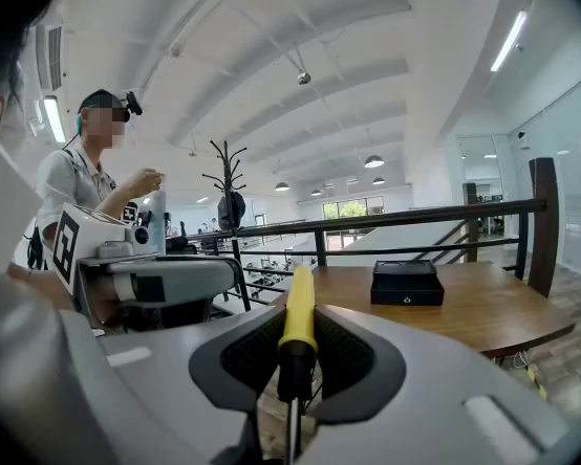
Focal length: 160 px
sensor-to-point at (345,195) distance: 6.2 metres
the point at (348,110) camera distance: 3.1 metres
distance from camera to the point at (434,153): 2.3 metres
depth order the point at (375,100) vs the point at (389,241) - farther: The point at (375,100)
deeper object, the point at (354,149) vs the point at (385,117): The point at (354,149)
